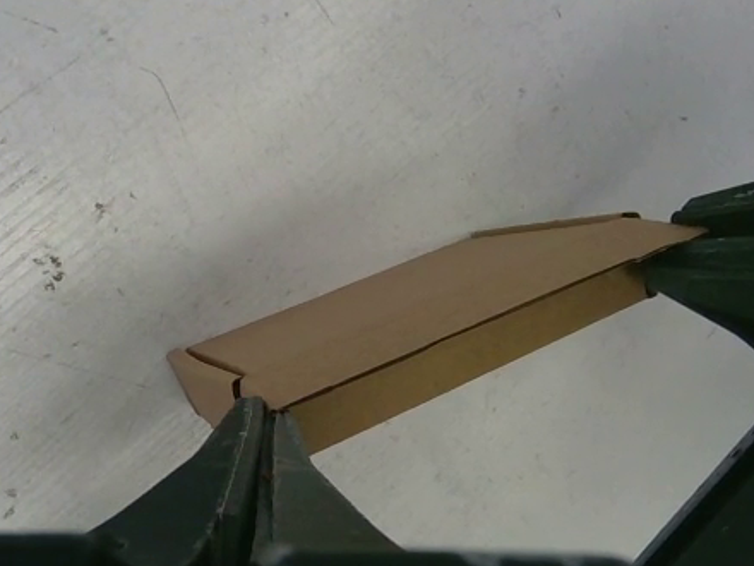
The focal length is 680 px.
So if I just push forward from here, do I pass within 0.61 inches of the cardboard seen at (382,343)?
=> No
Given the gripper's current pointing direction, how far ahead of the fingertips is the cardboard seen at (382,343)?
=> Roughly 28 millimeters
